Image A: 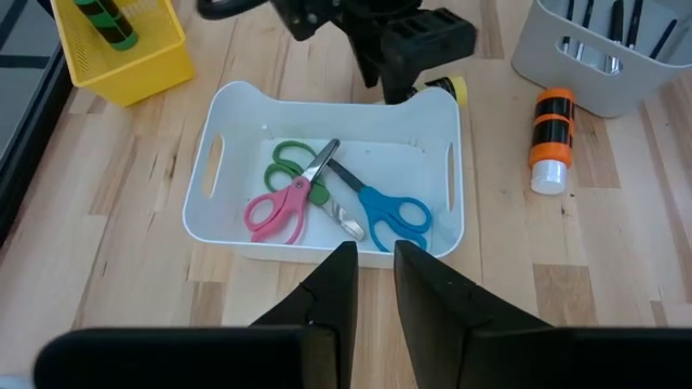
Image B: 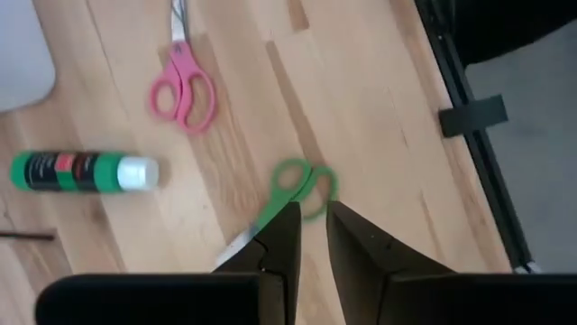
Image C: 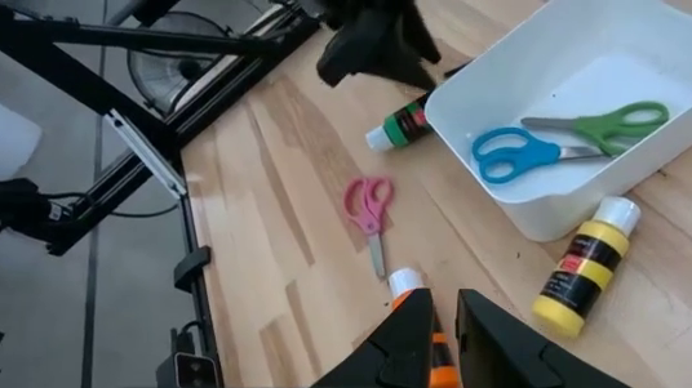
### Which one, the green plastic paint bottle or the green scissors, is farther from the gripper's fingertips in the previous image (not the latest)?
green plastic paint bottle

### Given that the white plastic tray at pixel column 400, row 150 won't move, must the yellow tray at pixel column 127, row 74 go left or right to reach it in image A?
right

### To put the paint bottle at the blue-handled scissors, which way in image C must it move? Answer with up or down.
up

